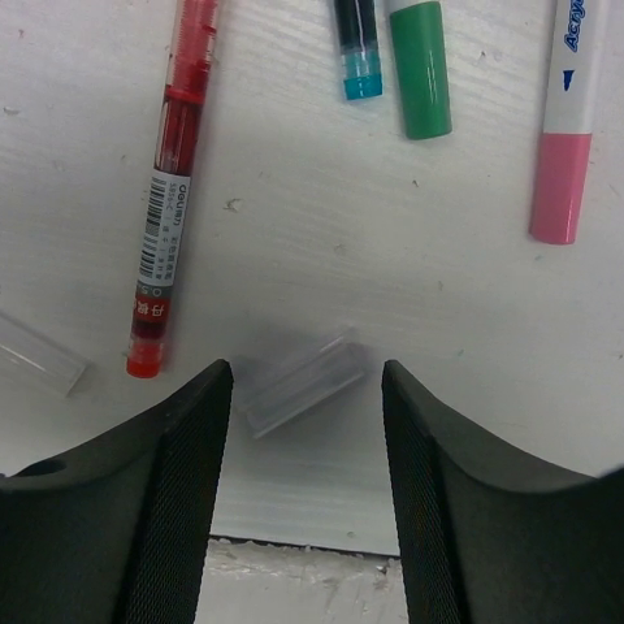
Looking at the image, does the thin red pen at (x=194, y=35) sit to the right of the end effector? Answer: no
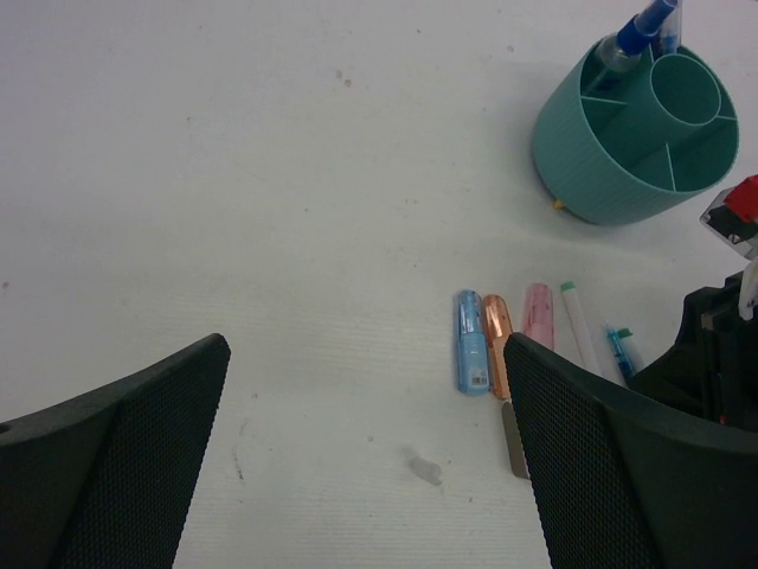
Looking at the image, does the teal organiser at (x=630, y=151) sit to the right of the end effector? Answer: yes
